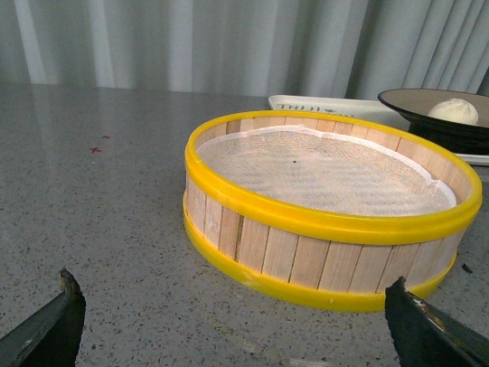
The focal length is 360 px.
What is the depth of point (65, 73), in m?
0.730
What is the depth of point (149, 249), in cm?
26.8
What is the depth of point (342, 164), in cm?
35.2
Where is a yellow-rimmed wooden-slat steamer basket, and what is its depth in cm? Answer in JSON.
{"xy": [323, 259], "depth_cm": 20.6}
